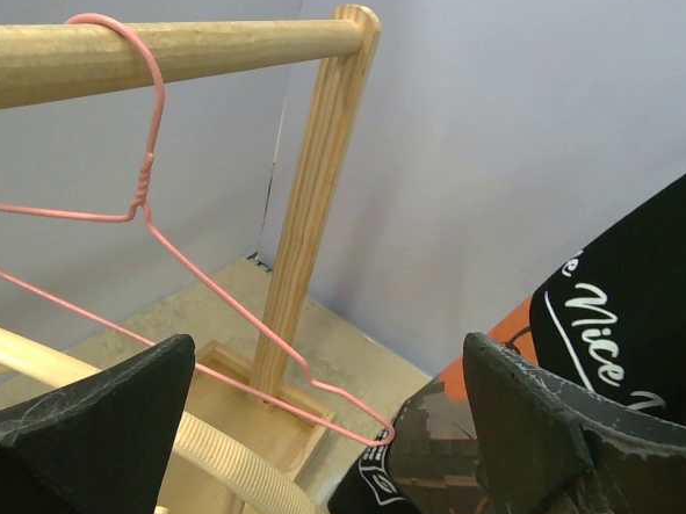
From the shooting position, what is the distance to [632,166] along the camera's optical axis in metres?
0.607

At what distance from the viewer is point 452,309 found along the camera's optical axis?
0.844 metres

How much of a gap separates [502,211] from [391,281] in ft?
0.866

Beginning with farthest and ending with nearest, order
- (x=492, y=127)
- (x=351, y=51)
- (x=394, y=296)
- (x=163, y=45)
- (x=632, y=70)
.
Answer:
(x=394, y=296)
(x=492, y=127)
(x=632, y=70)
(x=351, y=51)
(x=163, y=45)

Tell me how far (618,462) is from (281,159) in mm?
927

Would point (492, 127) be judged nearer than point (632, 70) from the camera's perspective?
No

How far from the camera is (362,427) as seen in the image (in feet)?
2.433

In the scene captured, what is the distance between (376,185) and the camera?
83.7cm

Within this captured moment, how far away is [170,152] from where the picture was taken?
71.5cm

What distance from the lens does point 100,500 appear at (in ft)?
0.301

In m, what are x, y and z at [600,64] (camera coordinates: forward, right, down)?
(0.586, 0.339, -0.254)

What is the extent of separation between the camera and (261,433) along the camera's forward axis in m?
0.681

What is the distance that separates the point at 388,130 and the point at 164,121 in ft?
1.186

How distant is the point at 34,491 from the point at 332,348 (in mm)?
807

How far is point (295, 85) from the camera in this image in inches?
33.87

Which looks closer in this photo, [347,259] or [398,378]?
[398,378]

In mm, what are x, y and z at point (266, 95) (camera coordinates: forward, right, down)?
(837, -140, -296)

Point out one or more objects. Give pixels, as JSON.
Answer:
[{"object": "pink hanger", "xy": [146, 182]}]
